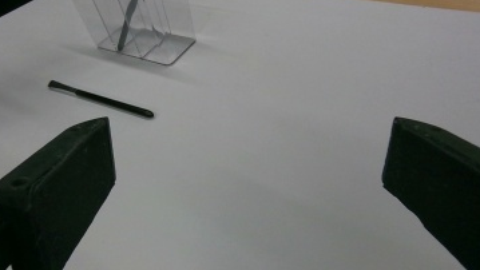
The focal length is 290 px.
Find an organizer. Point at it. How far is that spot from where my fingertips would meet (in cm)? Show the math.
Where the fingertips would meet: pixel (244, 126), depth ≈ 11.2 cm
Organizer: pixel (162, 6), depth ≈ 29.1 cm
Forward = object depth - fingertip depth = 29.1 - 11.2 = 17.9 cm
Right of the fingertips ≈ -6.8 cm
Down from the fingertips ≈ -11.0 cm
Distance = sqrt(forward^2 + right^2 + down^2) = sqrt(17.9^2 + (-6.8)^2 + (-11.0)^2) = 22.1 cm
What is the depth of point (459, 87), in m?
0.251
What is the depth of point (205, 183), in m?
0.218
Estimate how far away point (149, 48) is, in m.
0.324
